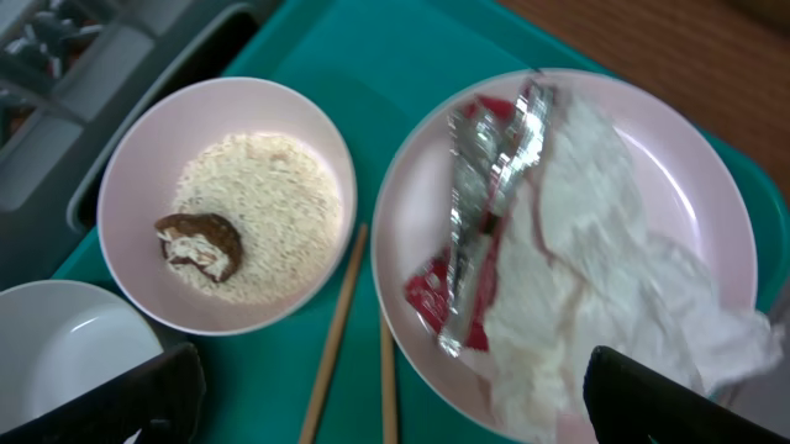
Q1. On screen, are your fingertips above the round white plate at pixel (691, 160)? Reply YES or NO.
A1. NO.

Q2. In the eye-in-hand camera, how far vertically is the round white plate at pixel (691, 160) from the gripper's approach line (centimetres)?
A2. In gripper coordinates, the vertical delta from the gripper's pointing axis to the round white plate at pixel (691, 160) is 1.4 cm up.

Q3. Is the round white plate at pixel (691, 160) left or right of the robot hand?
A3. Measured against the claw, the round white plate at pixel (691, 160) lies right.

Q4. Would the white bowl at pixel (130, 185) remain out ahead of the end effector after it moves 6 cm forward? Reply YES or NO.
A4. YES.

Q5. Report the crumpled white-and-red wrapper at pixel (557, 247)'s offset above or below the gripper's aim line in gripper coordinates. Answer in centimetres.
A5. The TCP, moving up or down in the end effector's frame to center on the crumpled white-and-red wrapper at pixel (557, 247), needs to go 2.6 cm down.

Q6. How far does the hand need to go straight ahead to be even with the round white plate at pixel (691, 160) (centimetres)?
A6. Along where the gripper points, the separation between its tips and the round white plate at pixel (691, 160) is 12.8 cm.

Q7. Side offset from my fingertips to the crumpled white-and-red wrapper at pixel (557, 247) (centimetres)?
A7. Seen from the wrist camera, the crumpled white-and-red wrapper at pixel (557, 247) is offset from the fingertips by 8.4 cm to the right.

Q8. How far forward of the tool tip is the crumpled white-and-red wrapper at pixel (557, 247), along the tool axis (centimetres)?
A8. Along the tool axis, the crumpled white-and-red wrapper at pixel (557, 247) sits beyond the tool tip by 10.9 cm.

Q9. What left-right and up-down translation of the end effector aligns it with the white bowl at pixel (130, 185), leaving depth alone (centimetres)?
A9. Aligning the claw with the white bowl at pixel (130, 185) in the gripper's frame takes 12.7 cm to the left and 0.6 cm up.

